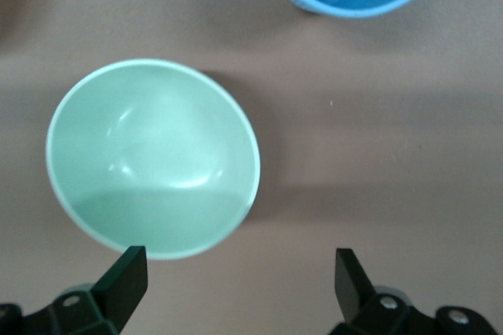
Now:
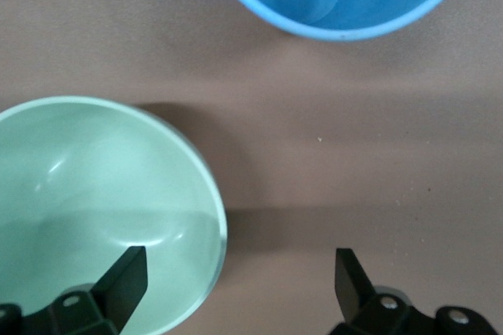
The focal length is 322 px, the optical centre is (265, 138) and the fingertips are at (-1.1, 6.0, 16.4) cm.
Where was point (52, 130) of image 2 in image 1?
[126, 86]
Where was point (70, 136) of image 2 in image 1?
[137, 92]
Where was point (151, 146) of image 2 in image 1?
[203, 104]
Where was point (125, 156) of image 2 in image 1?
[178, 111]
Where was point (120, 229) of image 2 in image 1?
[168, 172]
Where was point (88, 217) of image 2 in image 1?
[144, 160]
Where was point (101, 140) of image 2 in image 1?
[160, 97]
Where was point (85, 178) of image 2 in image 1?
[145, 127]
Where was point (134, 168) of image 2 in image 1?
[187, 122]
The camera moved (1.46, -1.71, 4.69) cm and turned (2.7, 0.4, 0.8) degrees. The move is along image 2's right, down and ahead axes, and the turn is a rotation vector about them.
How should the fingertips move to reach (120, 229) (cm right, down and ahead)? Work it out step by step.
Same point in image 1: (168, 172)
Lens distortion: small
Without the rotation = (168, 172) rotated by (-2.7, -0.4, -0.8) degrees = (166, 189)
Shift in x = 166 - 120 = 46 px
Pixels from centre = 166 - 265 = -99 px
Depth = (focal length × move right - pixels from centre × move ahead) / shift = (322 × 1.46 - (-99) × 4.69) / 46 = (470.12 - (-464.31)) / 46 = 934.43 / 46 = 20.3 cm
Right of the camera = (x - centre x) × depth / focal length = (120 - 265) × 20.3 / 322 = -9.1 cm
Down from the camera = (y - centre y) × depth / focal length = (229 - 138) × 20.3 / 322 = 5.7 cm
From the fingertips = (right, down, depth) - fingertips = (-9.1, 5.7, 20.3) - (-1.1, 6.0, 16.4) = (-8.0, -0.3, 3.9) cm
Between the fingers? no
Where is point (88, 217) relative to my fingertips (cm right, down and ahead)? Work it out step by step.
Same point in image 1: (144, 160)
Lens distortion: small
Without the rotation = (144, 160) rotated by (-2.7, -0.4, -0.8) degrees = (141, 177)
Shift in x = 141 - 88 = 53 px
Pixels from centre = 141 - 265 = -124 px
Depth = (focal length × move right - pixels from centre × move ahead) / shift = (322 × 1.46 - (-124) × 4.69) / 53 = (470.12 - (-581.56)) / 53 = 1051.68 / 53 = 19.8 cm
Right of the camera = (x - centre x) × depth / focal length = (88 - 265) × 19.8 / 322 = -10.9 cm
Down from the camera = (y - centre y) × depth / focal length = (217 - 138) × 19.8 / 322 = 4.9 cm
From the fingertips = (right, down, depth) - fingertips = (-10.9, 4.9, 19.8) - (-1.1, 6.0, 16.4) = (-9.8, -1.1, 3.4) cm
Between the fingers? no
